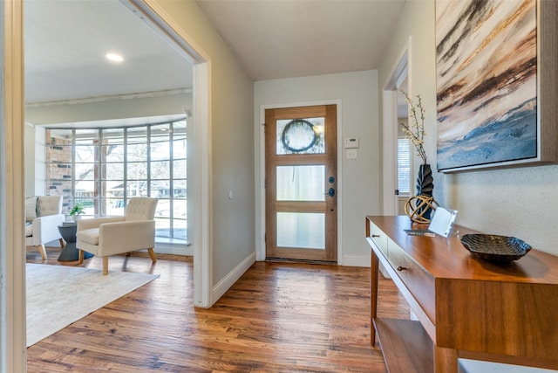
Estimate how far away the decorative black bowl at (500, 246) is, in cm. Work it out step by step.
Endpoints: (460, 241), (531, 249)
True span ≈ 20.1 cm
Span in the image = √((531 - 460)² + (249 - 241)²) = 71 px
Focal length ≈ 240 px
Distance from the camera = focal length · true span / span in the image = 240 · 20.1 / 71 = 67.9 cm
